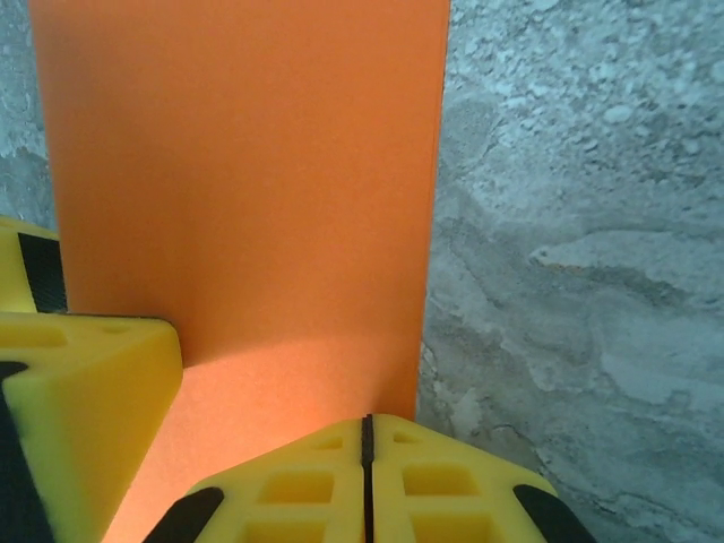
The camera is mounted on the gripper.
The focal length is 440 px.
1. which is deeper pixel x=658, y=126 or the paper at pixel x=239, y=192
the paper at pixel x=239, y=192
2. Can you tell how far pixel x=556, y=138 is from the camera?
2.7 in
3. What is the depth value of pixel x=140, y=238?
3.8 in
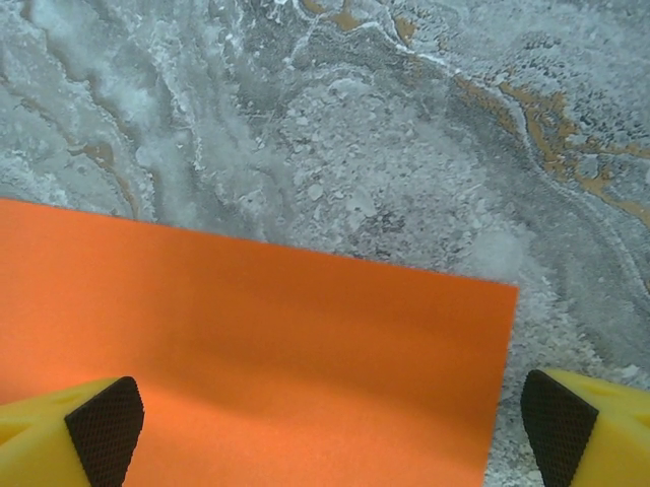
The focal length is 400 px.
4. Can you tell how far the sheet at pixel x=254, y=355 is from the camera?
4.2 in
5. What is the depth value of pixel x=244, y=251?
4.2 in
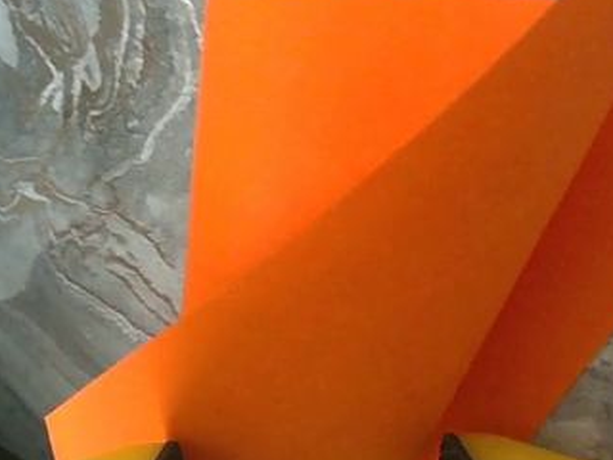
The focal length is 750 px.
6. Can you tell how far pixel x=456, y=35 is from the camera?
3.6 in
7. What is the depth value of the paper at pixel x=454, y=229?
3.1 in
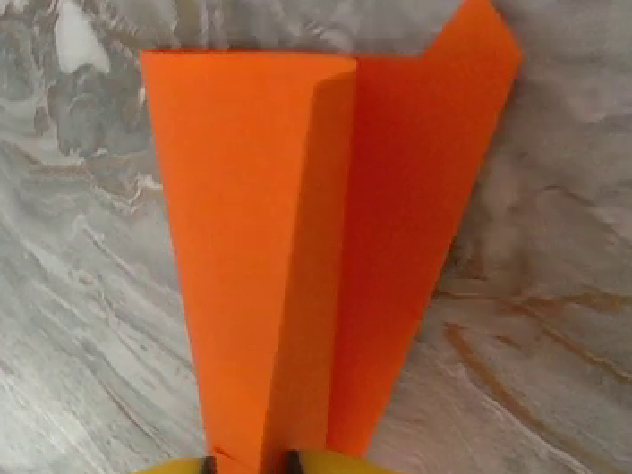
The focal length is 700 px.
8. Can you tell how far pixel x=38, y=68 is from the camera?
6.8 in
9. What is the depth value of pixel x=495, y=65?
3.7 in
